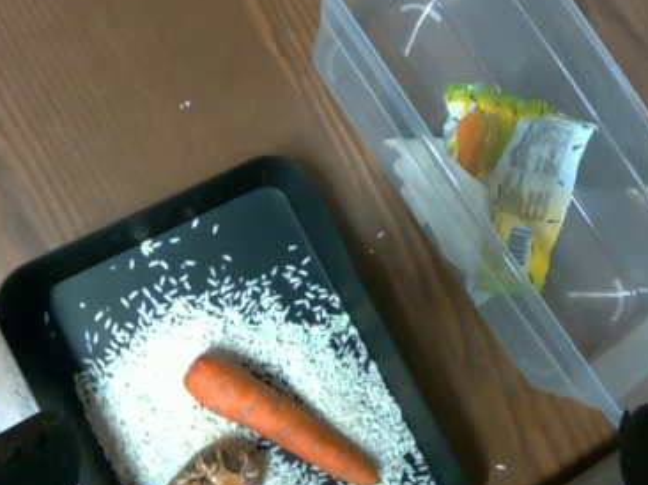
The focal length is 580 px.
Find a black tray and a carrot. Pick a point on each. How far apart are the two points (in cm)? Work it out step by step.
Black tray: at (46, 354), depth ~ 33.5 cm
Carrot: at (223, 386), depth ~ 33.2 cm
Gap in the image plane ~ 10.6 cm
Depth gap = 33.5 - 33.2 = 0.3 cm
Straight-line distance = sqrt(gap in the image plane**2 + depth gap**2) = sqrt(10.6**2 + 0.3**2) = 10.6 cm
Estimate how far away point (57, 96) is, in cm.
36.7
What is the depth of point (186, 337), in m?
0.357
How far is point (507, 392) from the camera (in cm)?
40.1
